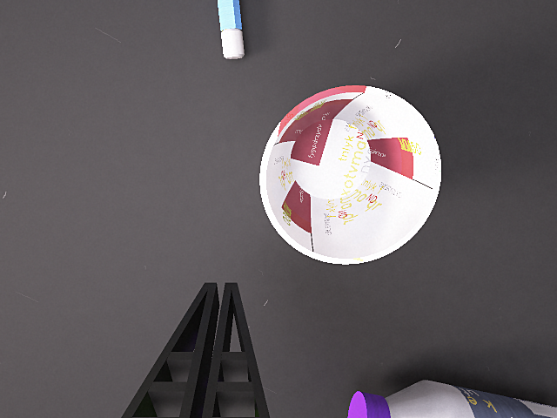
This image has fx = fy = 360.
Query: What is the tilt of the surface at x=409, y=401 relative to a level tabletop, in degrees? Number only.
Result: 88
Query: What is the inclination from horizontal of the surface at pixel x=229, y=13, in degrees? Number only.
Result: 2
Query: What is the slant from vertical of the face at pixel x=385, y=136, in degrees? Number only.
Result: 13
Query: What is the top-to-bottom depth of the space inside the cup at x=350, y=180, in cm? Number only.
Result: 5.3
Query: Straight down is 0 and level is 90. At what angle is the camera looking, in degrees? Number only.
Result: 16
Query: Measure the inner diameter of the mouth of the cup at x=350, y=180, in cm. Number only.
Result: 6.3
